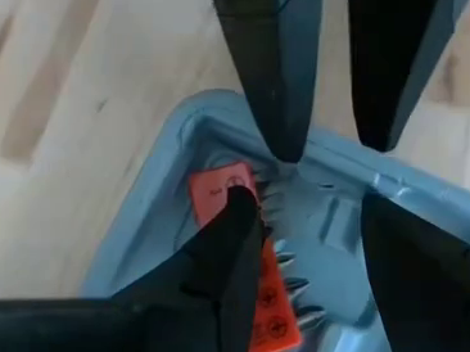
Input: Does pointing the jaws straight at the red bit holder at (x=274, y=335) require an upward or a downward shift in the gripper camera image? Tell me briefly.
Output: Should be down.
